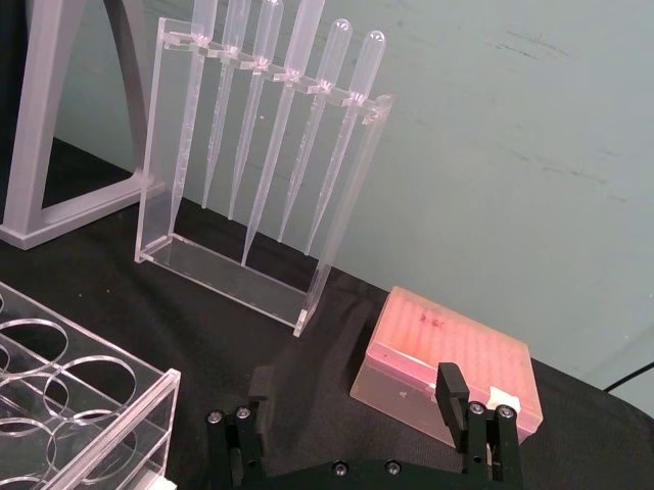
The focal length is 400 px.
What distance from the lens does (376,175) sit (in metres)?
0.669

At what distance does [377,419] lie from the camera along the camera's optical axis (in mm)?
281

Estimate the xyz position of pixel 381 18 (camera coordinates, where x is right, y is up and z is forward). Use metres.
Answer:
(0.079, 0.326, 0.572)

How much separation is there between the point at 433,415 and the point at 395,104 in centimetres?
47.2

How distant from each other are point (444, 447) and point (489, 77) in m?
0.488

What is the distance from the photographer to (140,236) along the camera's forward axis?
0.333m

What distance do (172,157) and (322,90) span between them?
0.134 m

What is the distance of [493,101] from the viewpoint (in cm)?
56.6

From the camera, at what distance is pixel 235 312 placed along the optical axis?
0.325 metres

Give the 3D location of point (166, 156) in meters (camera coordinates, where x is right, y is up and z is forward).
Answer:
(-0.123, 0.069, 0.309)

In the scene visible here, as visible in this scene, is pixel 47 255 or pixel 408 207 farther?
pixel 408 207

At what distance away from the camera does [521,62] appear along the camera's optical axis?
21.04 inches

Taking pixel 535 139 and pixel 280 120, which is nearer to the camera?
pixel 280 120

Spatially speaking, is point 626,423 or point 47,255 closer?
point 47,255

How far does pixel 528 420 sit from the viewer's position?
0.253m

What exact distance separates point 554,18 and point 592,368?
22.48 inches

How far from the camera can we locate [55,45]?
0.268m

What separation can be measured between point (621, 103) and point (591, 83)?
0.047 metres

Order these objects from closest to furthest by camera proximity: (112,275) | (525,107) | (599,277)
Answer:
(112,275), (525,107), (599,277)

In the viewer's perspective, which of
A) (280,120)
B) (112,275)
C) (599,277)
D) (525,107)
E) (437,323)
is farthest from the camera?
(599,277)

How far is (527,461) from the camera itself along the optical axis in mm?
294

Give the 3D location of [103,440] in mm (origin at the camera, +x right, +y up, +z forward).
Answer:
(-76, -67, 136)

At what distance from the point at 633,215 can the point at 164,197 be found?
0.623 meters
